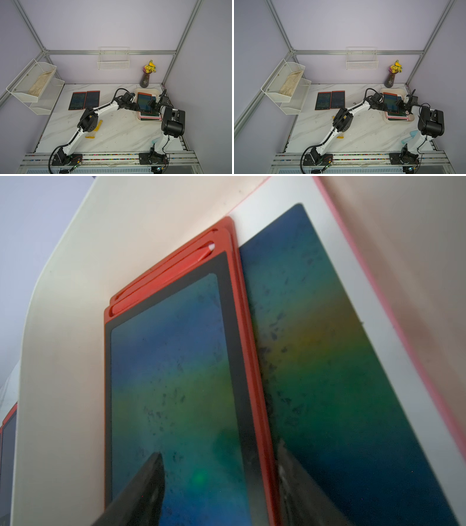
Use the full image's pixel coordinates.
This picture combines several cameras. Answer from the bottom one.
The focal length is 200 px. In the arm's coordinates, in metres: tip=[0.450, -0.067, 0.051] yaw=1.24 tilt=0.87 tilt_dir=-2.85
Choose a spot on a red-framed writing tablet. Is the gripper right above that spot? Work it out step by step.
Red-framed writing tablet: pixel (172, 390)
Going straight down, the gripper lands at: (237, 453)
Gap right in the image: about -0.051 m
Gap up in the image: about 0.032 m
Image right, in the arm's axes = (cos(yaw), sin(yaw)) = (cos(1.24), sin(1.24)) = (0.325, 0.946)
Image up, in the arm's axes = (-sin(yaw), cos(yaw)) = (-0.946, 0.325)
Move = gap right * image right + gap up * image up = -0.051 * (0.325, 0.946) + 0.032 * (-0.946, 0.325) = (-0.047, -0.038) m
Goal = tip + move = (0.450, -0.067) + (-0.047, -0.038) = (0.403, -0.105) m
Distance to move = sqrt((-0.047)^2 + (-0.038)^2) = 0.060 m
Lined up (within 0.02 m)? 0.060 >= 0.02, so no
